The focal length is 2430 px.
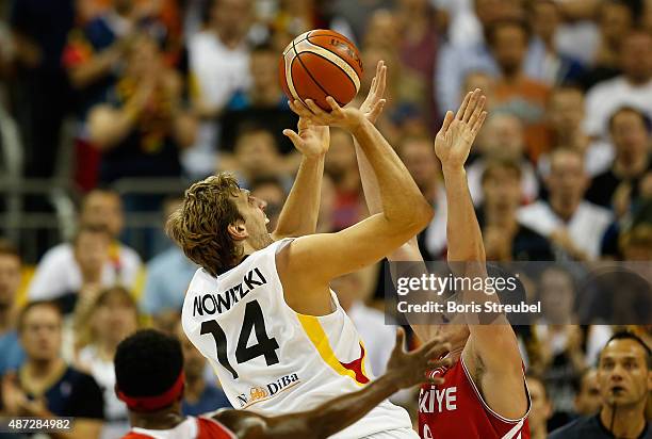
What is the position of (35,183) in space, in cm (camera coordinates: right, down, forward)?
(-339, -42, 2830)

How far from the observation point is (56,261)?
25875 mm

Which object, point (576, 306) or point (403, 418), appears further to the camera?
point (576, 306)

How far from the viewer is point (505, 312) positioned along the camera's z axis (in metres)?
14.5

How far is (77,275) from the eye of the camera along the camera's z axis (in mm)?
25750

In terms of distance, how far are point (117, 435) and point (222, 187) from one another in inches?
302

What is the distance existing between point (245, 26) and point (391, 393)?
1863 centimetres

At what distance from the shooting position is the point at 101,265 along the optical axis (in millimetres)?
25391

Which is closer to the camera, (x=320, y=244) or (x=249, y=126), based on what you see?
(x=320, y=244)

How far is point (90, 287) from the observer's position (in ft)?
82.6

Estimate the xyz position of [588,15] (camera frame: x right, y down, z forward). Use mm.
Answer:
(3291, -2556, 30391)

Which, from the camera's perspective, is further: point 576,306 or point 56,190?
point 56,190

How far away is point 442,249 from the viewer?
24.0m

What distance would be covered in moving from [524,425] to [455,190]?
1439mm

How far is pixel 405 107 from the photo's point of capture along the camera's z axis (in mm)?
28953

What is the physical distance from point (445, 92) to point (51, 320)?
8.42 meters

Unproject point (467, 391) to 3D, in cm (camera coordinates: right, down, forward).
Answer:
(80, 98, 1380)

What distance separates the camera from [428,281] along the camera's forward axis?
15437 mm

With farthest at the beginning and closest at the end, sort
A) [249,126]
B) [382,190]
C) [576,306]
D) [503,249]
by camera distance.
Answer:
[249,126] > [503,249] > [576,306] > [382,190]

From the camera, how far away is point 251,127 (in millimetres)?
26656

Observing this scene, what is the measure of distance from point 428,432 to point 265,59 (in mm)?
14018

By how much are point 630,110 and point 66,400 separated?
7.43m

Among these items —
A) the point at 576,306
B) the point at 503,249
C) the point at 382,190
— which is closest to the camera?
the point at 382,190
